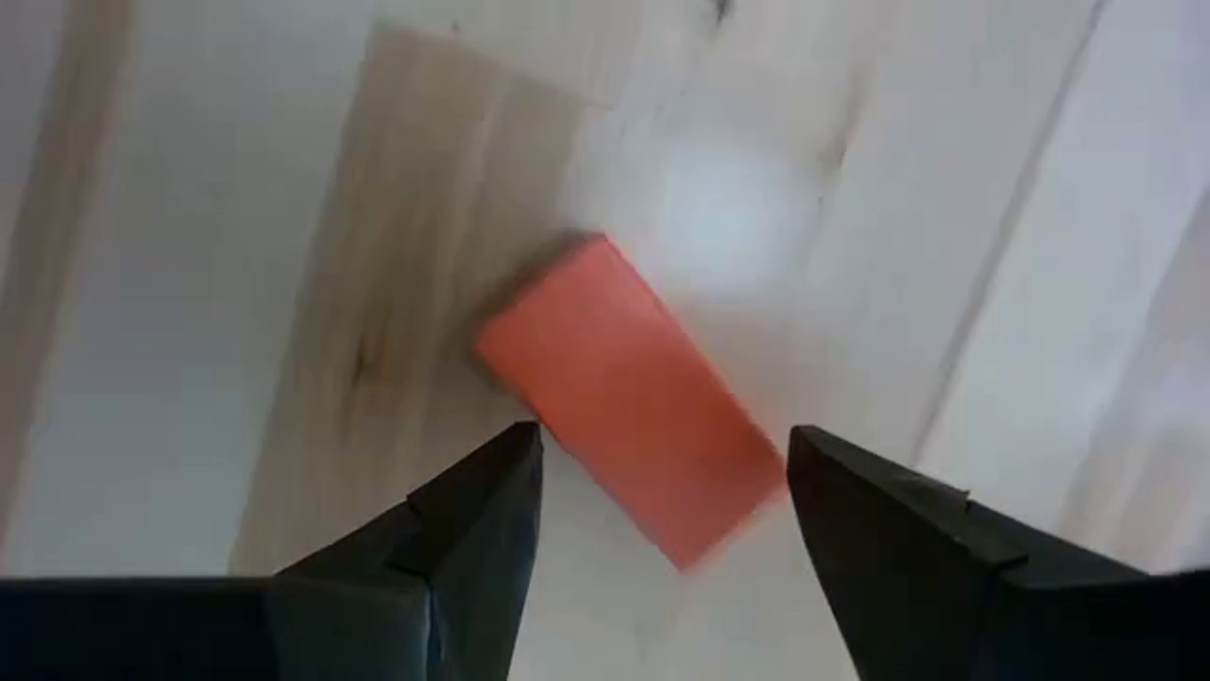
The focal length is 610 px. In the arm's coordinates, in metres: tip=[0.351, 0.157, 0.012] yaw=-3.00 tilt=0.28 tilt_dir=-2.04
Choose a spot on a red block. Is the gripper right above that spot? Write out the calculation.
Red block: at (587, 347)
Where the gripper would land: (673, 448)
Offset right in the picture ≈ -0.016 m
Offset up in the picture ≈ 0.018 m
Picture right, in the arm's axes = (cos(yaw), sin(yaw)) = (cos(-3.00), sin(-3.00)) = (-0.990, -0.141)
Picture up, in the arm's axes = (-sin(yaw), cos(yaw)) = (0.141, -0.990)
Move = offset right × picture right + offset up × picture up = -0.016 × (-0.990, -0.141) + 0.018 × (0.141, -0.990) = (0.018, -0.016) m
Target = tip + move = (0.351, 0.157) + (0.018, -0.016) = (0.369, 0.141) m
Length of the move = √(0.018² + (-0.016)²) = 0.024 m
Lined up (within 0.02 m)? 0.024 ≥ 0.02, so no
